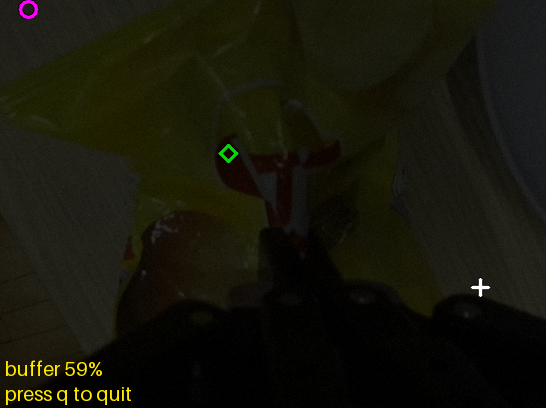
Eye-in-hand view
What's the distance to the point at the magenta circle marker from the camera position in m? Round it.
about 0.27 m
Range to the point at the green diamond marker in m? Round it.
about 0.17 m
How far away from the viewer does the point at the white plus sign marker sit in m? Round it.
about 0.28 m
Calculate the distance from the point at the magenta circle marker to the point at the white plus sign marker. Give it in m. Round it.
about 0.22 m
